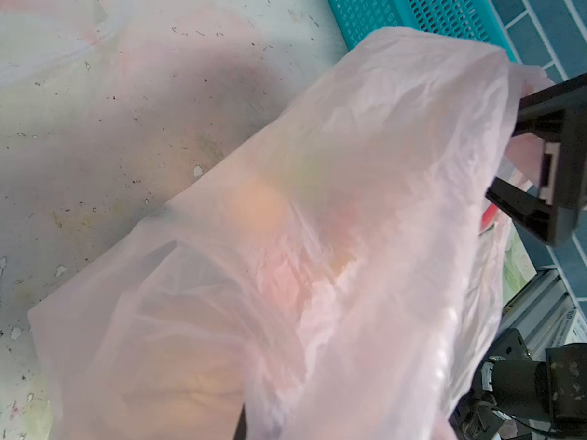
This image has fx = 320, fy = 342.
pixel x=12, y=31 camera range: 26.7 cm
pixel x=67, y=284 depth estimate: 23.9 cm
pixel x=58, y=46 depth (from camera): 28.5 cm
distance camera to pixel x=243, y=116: 37.6 cm
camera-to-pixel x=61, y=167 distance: 25.9 cm
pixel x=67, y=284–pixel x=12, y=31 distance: 22.1 cm
